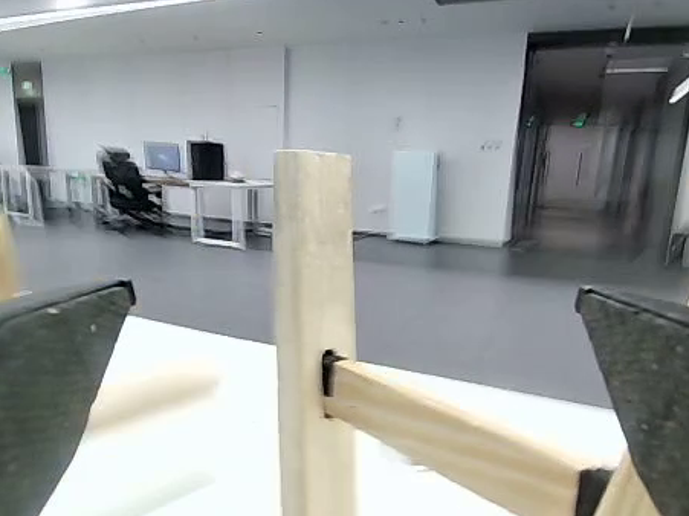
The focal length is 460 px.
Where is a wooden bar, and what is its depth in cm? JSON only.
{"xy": [512, 470], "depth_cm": 16.0}
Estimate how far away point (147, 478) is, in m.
0.325
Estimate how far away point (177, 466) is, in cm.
33.9
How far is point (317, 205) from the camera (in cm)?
21.1
